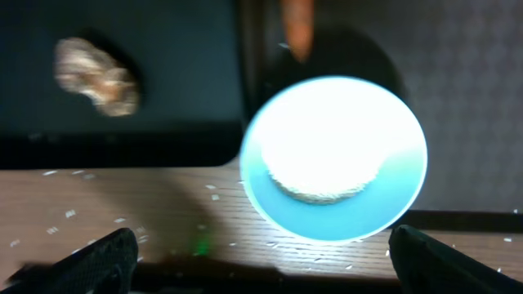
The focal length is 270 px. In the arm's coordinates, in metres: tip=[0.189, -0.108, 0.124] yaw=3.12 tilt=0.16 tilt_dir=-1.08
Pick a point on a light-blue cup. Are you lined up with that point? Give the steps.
Light-blue cup: pixel (347, 220)
Spot straight below the gripper: (274, 143)
Offset right in the image ≈ 0.058 m
Offset up in the image ≈ -0.056 m
Image right, in the arm's axes = (cos(yaw), sin(yaw)) = (cos(3.12), sin(3.12)) = (-1.000, 0.022)
Image up, in the arm's axes = (-sin(yaw), cos(yaw)) = (-0.022, -1.000)
Move = offset right × image right + offset up × image up = 0.058 × (-1.000, 0.022) + (-0.056) × (-0.022, -1.000) = (-0.057, 0.057) m
Target = tip + move = (0.189, -0.108) + (-0.057, 0.057) = (0.132, -0.051) m
Length of the move = √((-0.057)² + 0.057²) = 0.081 m
Lined up (within 0.02 m)? 0.081 ≥ 0.02, so no
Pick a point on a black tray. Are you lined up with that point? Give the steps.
Black tray: pixel (172, 37)
Spot straight below the gripper: (274, 143)
Offset right in the image ≈ -0.081 m
Offset up in the image ≈ 0.077 m
Image right, in the arm's axes = (cos(yaw), sin(yaw)) = (cos(3.12), sin(3.12)) = (-1.000, 0.022)
Image up, in the arm's axes = (-sin(yaw), cos(yaw)) = (-0.022, -1.000)
Move = offset right × image right + offset up × image up = -0.081 × (-1.000, 0.022) + 0.077 × (-0.022, -1.000) = (0.079, -0.079) m
Target = tip + move = (0.189, -0.108) + (0.079, -0.079) = (0.268, -0.187) m
Length of the move = √(0.079² + (-0.079)²) = 0.112 m
Lined up (within 0.02 m)? 0.112 ≥ 0.02, so no
